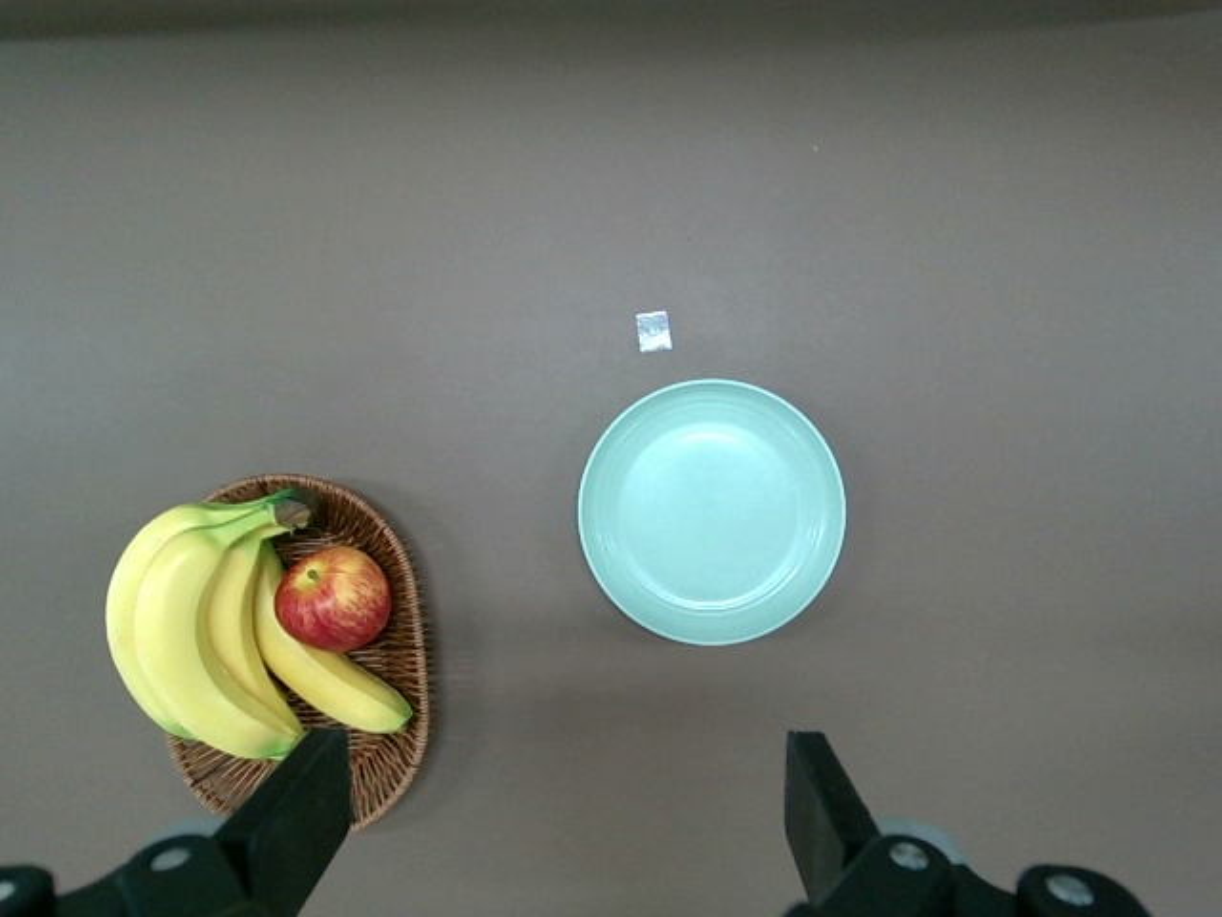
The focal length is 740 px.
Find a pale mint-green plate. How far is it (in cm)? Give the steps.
Pixel: (711, 501)
Opposite edges: (579, 512), (844, 512)
Apparent span = 844 - 579 = 265 px
Actual span: about 19.6 cm
Depth = focal length * actual span / apparent span = 740 * 19.6 / 265 = 54.7 cm
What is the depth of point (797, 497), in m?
0.56
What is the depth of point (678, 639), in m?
0.55
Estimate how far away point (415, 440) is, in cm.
57.7
